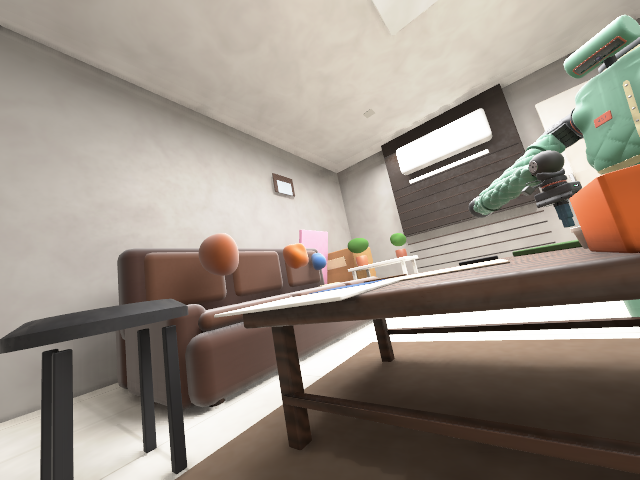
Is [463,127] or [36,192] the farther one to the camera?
[463,127]

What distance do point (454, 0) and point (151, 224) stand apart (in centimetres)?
345.5

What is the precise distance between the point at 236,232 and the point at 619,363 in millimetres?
2936

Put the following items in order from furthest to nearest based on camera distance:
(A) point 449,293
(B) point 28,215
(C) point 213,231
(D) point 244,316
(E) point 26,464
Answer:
(C) point 213,231 → (B) point 28,215 → (E) point 26,464 → (D) point 244,316 → (A) point 449,293

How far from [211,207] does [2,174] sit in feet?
4.712

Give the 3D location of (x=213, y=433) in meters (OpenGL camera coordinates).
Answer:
(-0.357, -0.648, -0.816)

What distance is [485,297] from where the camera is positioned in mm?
354

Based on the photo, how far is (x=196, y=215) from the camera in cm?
258.5

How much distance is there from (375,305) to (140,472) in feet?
2.749

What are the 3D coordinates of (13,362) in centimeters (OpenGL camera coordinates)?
(-183.3, -73.3, -145.6)

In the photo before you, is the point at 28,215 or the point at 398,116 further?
the point at 398,116

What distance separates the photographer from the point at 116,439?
0.908 meters

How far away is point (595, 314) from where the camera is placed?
4.091 ft

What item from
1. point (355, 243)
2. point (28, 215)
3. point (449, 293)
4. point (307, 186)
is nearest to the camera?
point (449, 293)

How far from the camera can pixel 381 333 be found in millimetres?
1154

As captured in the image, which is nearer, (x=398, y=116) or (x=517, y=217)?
(x=517, y=217)

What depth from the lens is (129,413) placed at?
1.140 m

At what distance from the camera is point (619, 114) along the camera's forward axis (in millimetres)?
989

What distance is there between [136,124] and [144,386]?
252.3cm

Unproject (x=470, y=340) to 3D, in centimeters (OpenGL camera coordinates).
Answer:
(75.7, -50.5, -122.4)

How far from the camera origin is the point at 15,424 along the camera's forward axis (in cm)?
130.0

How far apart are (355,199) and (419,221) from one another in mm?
1436

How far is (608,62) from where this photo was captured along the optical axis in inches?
41.63
